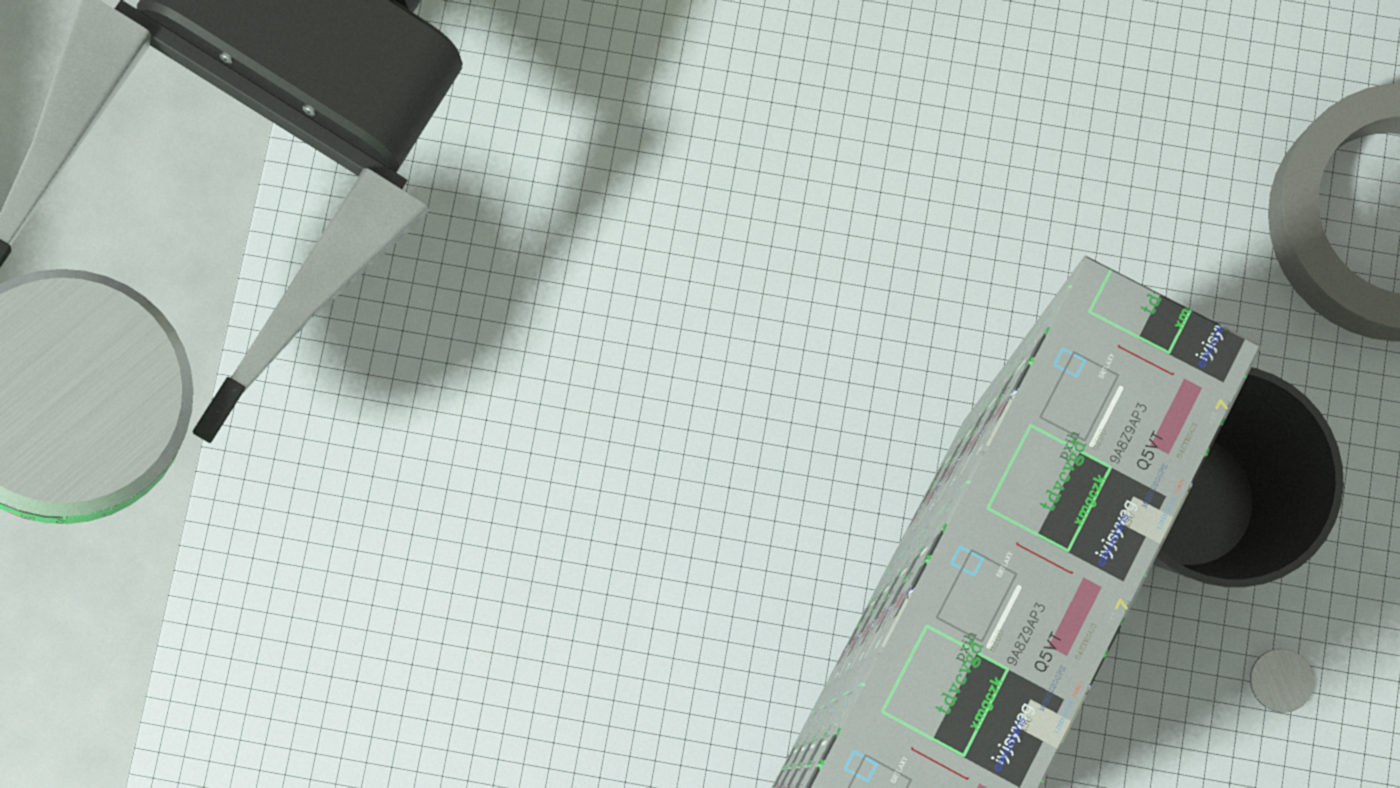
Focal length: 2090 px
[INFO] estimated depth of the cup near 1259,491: 84.8cm
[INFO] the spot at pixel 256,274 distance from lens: 87.7cm
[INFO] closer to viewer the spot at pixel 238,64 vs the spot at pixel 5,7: the spot at pixel 238,64
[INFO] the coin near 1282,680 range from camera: 84.4cm
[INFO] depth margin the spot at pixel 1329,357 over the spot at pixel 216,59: 11.9cm
